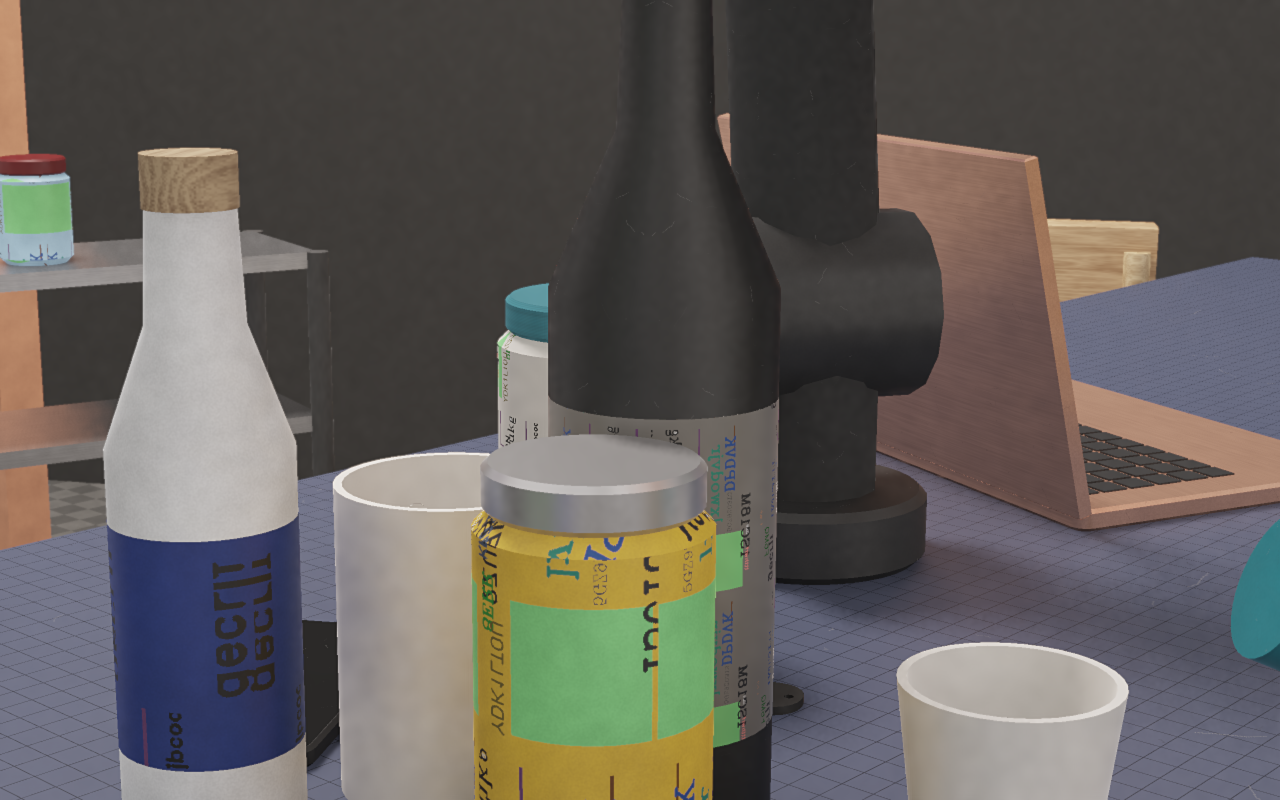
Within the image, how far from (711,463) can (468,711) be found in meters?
0.127

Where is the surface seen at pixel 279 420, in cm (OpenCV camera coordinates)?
(-11.3, 0.6, 62.6)

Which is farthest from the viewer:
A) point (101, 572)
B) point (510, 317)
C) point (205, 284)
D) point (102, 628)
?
point (101, 572)

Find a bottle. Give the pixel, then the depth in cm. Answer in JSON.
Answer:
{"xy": [202, 515], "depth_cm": 60.7}

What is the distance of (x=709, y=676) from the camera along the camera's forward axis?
0.588 m

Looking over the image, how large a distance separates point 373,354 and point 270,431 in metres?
3.542

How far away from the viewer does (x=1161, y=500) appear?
3.472 ft

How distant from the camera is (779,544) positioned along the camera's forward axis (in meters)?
0.942

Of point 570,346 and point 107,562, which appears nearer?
point 570,346

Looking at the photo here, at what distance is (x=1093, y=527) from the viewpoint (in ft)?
3.408

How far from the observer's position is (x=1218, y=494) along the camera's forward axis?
1.075m

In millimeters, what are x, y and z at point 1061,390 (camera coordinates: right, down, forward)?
(215, -5, 1011)

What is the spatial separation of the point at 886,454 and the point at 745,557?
569mm

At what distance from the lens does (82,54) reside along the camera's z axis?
13.593ft

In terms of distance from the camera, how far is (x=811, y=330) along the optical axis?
930 millimetres

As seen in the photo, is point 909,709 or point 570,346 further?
point 570,346

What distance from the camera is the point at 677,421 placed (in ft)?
2.030

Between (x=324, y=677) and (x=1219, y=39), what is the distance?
3158mm
